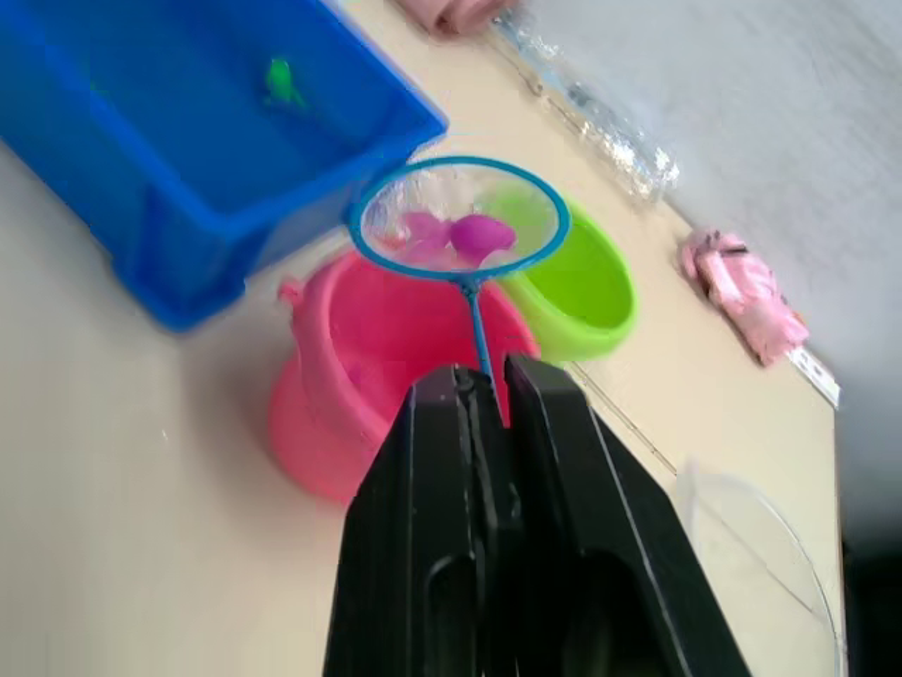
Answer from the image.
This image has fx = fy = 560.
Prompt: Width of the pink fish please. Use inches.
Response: 0.7 in

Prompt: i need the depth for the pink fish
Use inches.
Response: 7.6 in

